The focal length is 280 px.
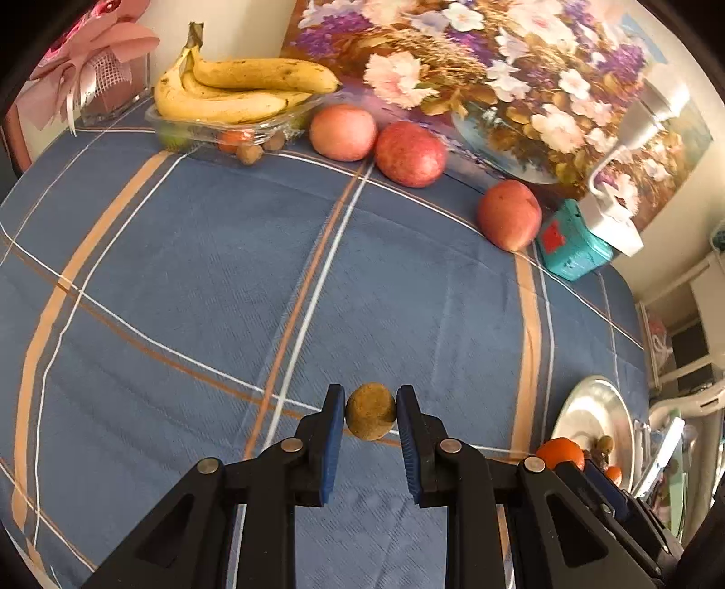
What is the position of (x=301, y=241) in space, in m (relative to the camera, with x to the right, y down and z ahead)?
(-0.052, -0.061, 0.210)

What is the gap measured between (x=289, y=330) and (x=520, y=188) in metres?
0.267

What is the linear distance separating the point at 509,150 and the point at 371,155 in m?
0.172

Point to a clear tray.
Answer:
(216,129)

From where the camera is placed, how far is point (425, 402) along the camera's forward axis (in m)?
0.190

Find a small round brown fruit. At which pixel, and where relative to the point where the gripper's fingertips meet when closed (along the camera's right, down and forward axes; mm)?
[370,411], offset (2, 2, -24)

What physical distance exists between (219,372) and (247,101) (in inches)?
9.24

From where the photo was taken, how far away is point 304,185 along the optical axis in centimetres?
23.4

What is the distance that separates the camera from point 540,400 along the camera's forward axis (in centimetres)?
21.8

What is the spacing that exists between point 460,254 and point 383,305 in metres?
0.102

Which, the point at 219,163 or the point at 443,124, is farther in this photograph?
the point at 443,124

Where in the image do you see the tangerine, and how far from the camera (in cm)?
(560, 453), 12.4 cm

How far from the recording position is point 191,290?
6.74 inches

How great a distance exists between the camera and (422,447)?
0.240ft

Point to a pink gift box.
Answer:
(91,77)

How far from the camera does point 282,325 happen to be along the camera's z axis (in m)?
0.183

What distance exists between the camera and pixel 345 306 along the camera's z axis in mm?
200

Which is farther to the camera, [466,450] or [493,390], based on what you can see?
[493,390]

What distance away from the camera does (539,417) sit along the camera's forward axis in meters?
0.213

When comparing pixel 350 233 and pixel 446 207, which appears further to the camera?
pixel 446 207

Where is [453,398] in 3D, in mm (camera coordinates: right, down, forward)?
(66, 60, 197)
